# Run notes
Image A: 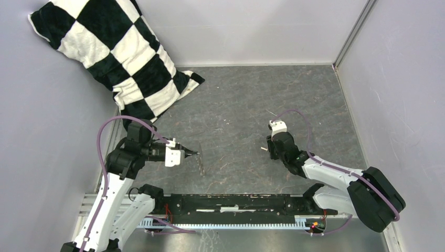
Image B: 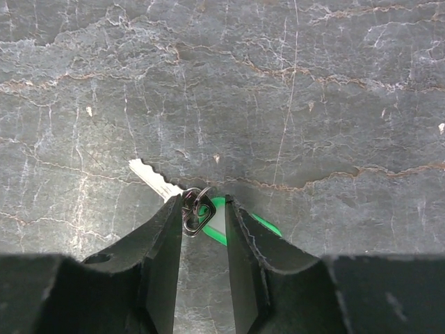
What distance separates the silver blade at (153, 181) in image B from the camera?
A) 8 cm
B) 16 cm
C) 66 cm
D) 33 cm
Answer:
B)
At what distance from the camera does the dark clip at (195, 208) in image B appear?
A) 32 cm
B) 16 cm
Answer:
B)
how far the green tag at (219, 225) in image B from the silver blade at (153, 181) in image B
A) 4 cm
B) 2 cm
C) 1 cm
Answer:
A)
